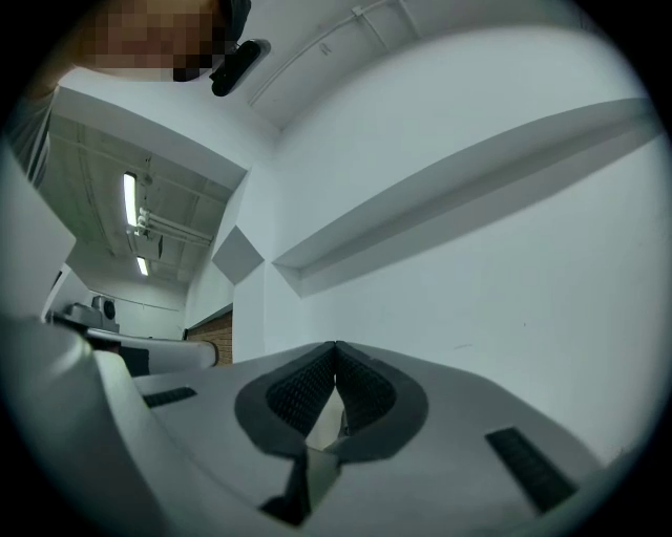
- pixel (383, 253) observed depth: 52.9 cm
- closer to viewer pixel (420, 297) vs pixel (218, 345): Pixel (420, 297)
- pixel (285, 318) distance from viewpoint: 62.1 cm
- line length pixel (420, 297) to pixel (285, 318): 51.3 cm
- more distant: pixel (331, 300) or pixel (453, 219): Pixel (331, 300)
